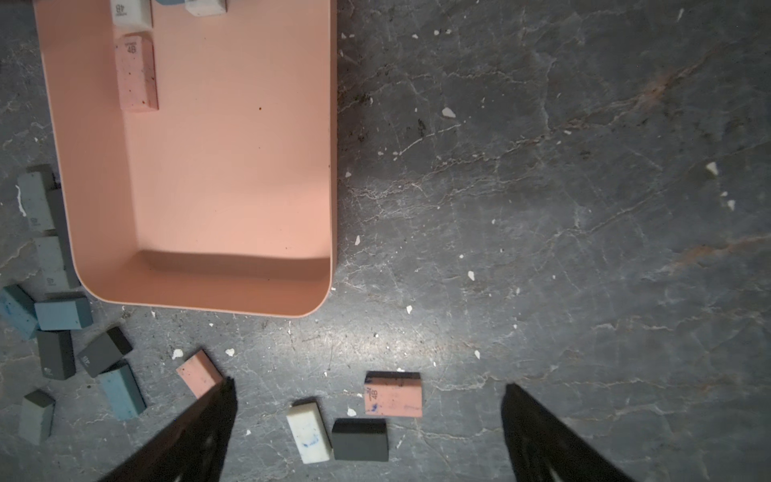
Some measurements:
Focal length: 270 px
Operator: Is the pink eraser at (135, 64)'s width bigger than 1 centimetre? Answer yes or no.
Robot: Yes
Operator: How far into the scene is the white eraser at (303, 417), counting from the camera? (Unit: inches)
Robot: 8.7 inches
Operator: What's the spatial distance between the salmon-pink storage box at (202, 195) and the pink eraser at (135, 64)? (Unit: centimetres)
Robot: 9.5 centimetres
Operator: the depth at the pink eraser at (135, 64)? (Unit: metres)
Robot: 0.195 metres
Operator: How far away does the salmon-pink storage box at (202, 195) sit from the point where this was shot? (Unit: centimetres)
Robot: 21.2 centimetres
